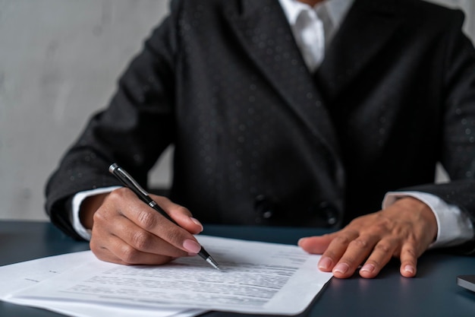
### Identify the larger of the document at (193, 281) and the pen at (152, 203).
the document

